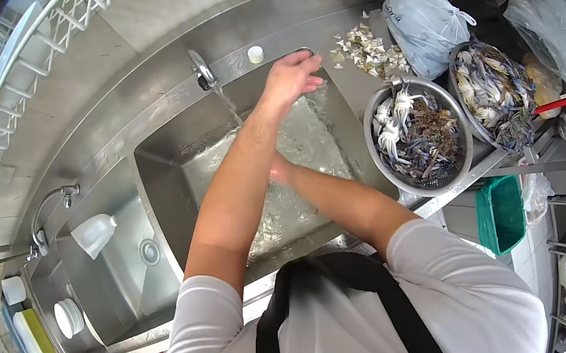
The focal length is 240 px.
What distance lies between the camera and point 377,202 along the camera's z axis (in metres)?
0.34

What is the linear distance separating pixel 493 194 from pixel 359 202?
1.20m

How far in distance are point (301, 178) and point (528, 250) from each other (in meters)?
2.36

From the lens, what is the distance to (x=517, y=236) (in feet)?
2.88

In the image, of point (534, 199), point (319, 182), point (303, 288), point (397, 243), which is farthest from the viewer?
point (534, 199)

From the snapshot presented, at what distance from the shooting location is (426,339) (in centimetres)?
12.8

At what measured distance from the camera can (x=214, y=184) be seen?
32.4cm

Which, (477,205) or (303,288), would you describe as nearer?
(303,288)

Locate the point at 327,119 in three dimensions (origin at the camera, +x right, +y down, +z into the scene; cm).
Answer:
(15.5, -20.7, 83.0)

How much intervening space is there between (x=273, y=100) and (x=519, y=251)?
2314 mm

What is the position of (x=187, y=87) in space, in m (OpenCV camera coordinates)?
(-0.287, -0.261, 0.625)

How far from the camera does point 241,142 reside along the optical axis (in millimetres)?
340

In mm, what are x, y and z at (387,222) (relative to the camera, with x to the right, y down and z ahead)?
(153, 67, 320)

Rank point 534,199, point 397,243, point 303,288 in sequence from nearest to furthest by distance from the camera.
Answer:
point 397,243 < point 303,288 < point 534,199

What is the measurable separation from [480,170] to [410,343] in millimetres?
600

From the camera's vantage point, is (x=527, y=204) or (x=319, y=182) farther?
(x=527, y=204)

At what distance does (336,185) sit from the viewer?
412mm

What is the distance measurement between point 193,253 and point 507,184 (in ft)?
4.65

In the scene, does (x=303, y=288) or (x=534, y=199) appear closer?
(x=303, y=288)

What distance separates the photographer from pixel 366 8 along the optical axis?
2.002 ft

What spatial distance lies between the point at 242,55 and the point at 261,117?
0.38 m

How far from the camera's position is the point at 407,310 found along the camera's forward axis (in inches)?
6.49

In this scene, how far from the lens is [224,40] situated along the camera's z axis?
556 millimetres
